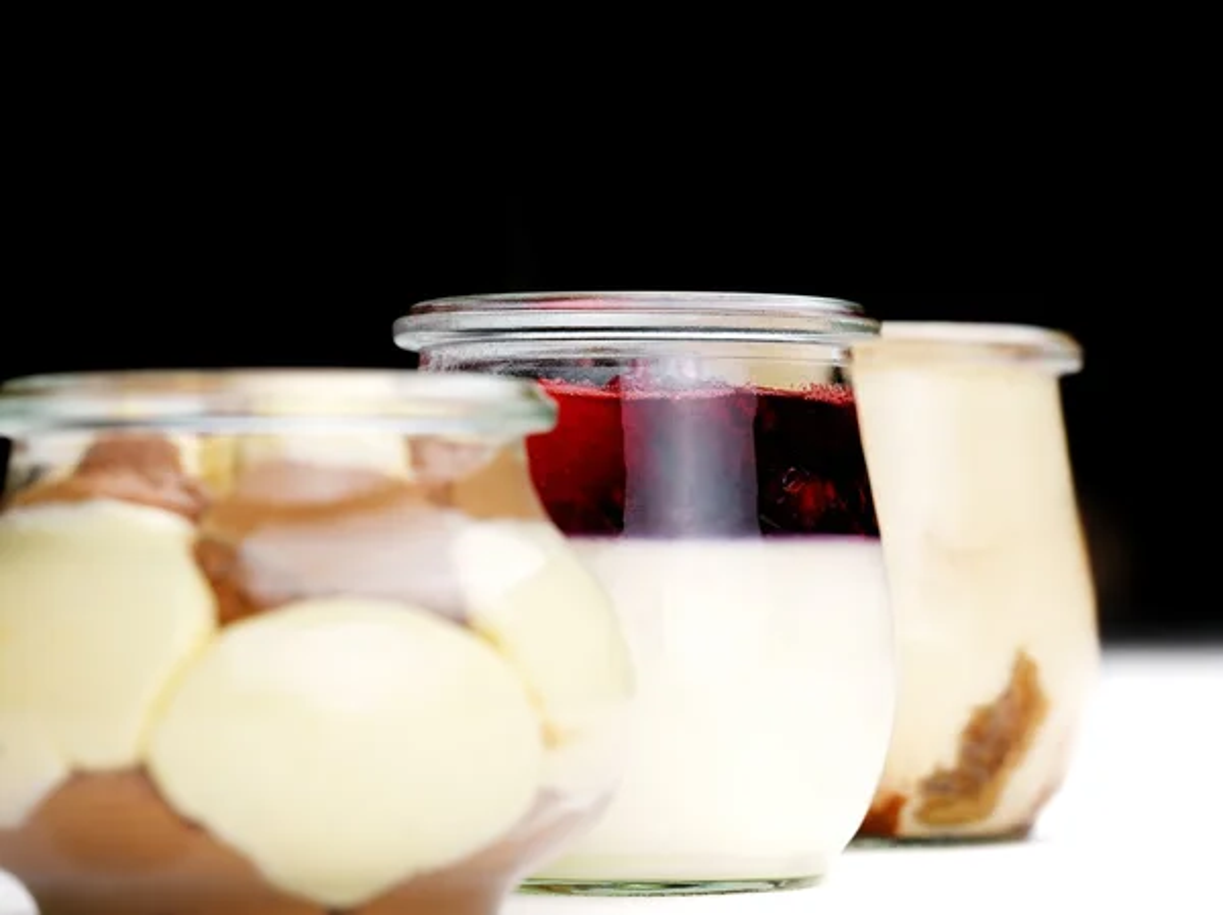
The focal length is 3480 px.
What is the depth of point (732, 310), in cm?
48.4
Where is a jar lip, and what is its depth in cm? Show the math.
Location: (634, 318)
Opposite edges: (398, 323), (871, 318)
Size in pixels = √((871 - 398)² + (323 - 318)²) = 473 px
True size ≈ 6.6 cm
Depth = focal length · true size / size in pixels = 3480 · 6.6 / 473 = 48.6 cm
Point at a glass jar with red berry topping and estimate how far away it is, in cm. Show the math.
Location: (710, 565)
Opposite edges: (645, 292), (783, 883)
Size in pixels = √((783 - 645)² + (883 - 292)²) = 607 px
True size ≈ 8.4 cm
Depth = focal length · true size / size in pixels = 3480 · 8.4 / 607 = 48.2 cm
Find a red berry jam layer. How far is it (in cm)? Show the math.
Location: (704, 463)
Opposite edges: (533, 459), (863, 467)
Size in pixels = √((863 - 533)² + (467 - 459)²) = 330 px
True size ≈ 4.5 cm
Depth = focal length · true size / size in pixels = 3480 · 4.5 / 330 = 47.5 cm
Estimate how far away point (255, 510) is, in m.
0.412
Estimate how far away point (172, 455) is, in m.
0.415
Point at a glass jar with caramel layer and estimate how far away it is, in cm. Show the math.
Location: (977, 571)
Opposite edges: (969, 327), (985, 836)
Size in pixels = √((985 - 969)² + (836 - 327)²) = 509 px
True size ≈ 7.9 cm
Depth = focal length · true size / size in pixels = 3480 · 7.9 / 509 = 54.0 cm
